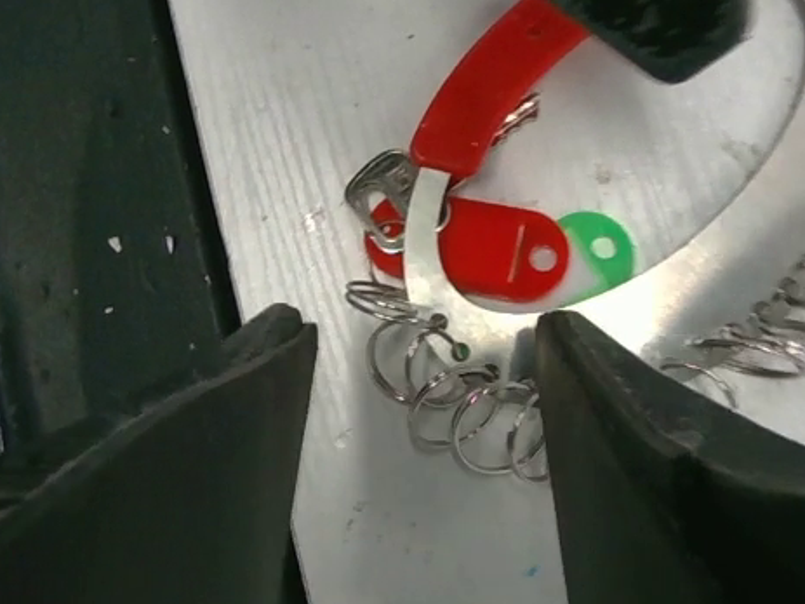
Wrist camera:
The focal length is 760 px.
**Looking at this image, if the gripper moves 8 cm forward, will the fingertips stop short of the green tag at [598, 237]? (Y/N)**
N.

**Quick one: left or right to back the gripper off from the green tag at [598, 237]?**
Left.

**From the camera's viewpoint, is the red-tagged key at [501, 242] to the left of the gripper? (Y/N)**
N.

